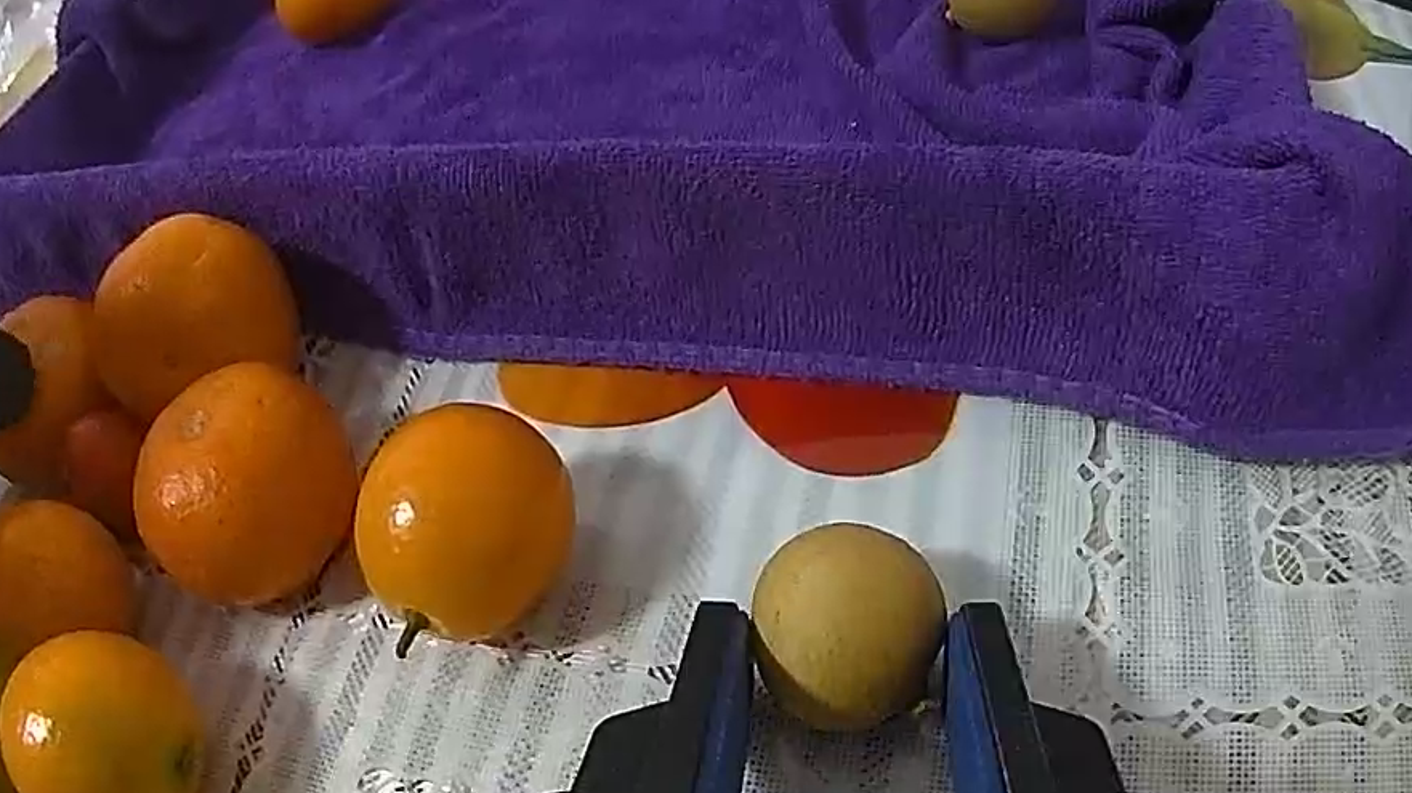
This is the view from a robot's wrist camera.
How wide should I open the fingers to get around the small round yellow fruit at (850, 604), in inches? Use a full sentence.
Width-wise, the small round yellow fruit at (850, 604) comes in at 0.9 inches.

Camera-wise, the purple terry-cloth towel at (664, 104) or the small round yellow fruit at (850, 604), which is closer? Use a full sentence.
Out of the purple terry-cloth towel at (664, 104) and the small round yellow fruit at (850, 604), closest to the camera is the small round yellow fruit.

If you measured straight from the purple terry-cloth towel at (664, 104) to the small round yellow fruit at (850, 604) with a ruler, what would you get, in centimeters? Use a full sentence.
distance from the purple terry-cloth towel at (664, 104) to the small round yellow fruit at (850, 604) is roughly 13.9 centimeters

